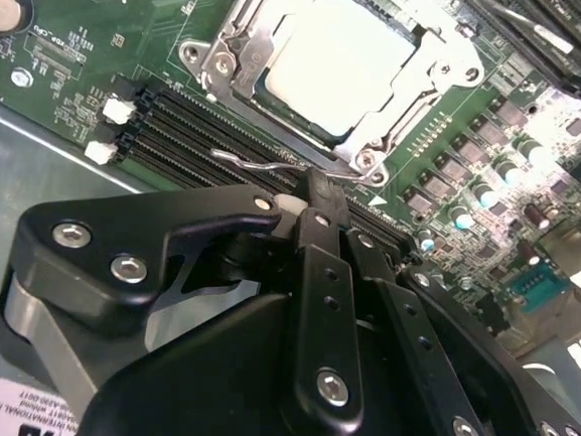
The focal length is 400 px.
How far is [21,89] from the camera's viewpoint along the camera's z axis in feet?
0.535

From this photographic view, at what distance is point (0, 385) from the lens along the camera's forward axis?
0.329ft

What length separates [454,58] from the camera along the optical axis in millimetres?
151

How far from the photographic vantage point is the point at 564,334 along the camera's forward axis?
0.195 meters

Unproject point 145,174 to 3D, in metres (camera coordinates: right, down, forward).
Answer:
(-0.067, -0.020, 0.183)

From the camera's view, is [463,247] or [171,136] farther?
[463,247]

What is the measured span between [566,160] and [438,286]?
0.363 feet

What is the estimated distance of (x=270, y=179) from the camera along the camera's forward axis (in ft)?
0.603

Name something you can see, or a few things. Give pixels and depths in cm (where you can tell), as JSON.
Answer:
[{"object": "cpu", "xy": [337, 58], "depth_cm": 14.7}, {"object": "metal-framed socket", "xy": [234, 49], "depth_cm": 14.9}, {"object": "thin wire lever", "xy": [262, 165]}]

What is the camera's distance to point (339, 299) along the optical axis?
0.282ft

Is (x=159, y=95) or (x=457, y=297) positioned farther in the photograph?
(x=457, y=297)

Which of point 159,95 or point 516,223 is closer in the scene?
point 159,95

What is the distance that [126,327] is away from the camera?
6.9 centimetres

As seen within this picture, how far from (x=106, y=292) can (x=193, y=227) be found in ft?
0.094

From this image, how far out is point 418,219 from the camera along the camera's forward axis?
19.7 centimetres

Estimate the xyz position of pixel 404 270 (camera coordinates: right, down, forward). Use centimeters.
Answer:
(3.4, 1.6, 12.1)

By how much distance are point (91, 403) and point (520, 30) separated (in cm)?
17.3

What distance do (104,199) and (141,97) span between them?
80 mm
